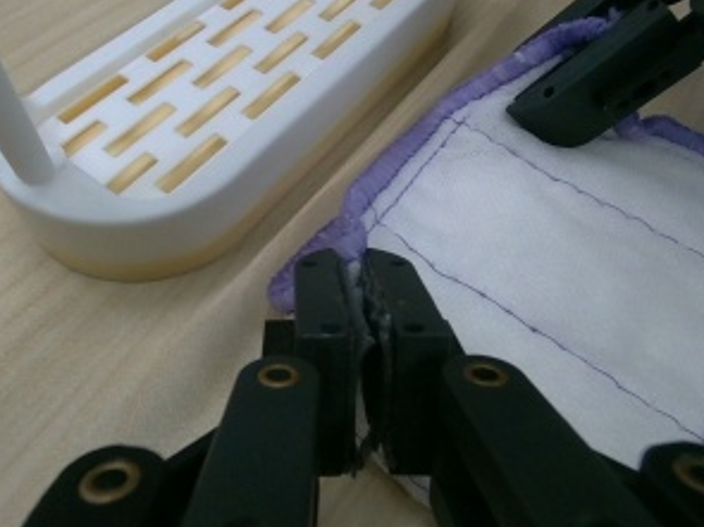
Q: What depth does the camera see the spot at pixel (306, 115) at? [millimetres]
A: 125 mm
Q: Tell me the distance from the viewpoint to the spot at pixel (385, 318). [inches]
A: 3.1 in
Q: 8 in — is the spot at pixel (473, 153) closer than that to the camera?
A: yes
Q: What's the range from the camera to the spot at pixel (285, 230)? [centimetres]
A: 13.2 cm
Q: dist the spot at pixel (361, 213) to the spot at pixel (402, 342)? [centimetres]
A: 5.7 cm
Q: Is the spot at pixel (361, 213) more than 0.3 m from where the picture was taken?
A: no
